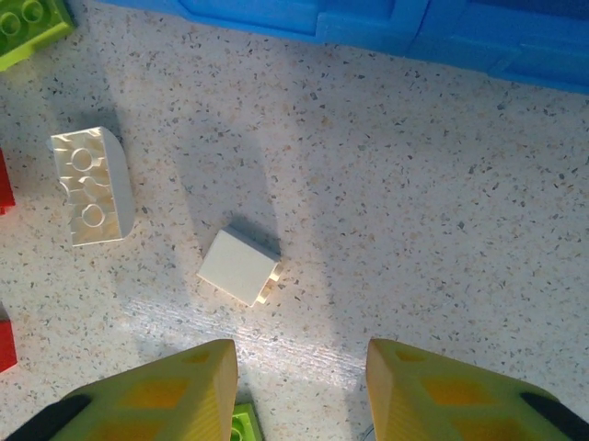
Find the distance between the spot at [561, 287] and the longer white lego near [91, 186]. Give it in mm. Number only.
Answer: 273
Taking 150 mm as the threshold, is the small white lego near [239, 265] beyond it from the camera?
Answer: Yes
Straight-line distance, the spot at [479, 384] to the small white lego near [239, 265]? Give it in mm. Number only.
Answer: 154
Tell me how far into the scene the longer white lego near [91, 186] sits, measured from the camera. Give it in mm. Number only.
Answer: 203
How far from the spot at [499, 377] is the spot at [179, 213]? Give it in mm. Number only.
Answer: 193
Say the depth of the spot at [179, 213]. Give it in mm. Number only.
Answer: 222
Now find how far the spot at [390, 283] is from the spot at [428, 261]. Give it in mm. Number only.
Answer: 25
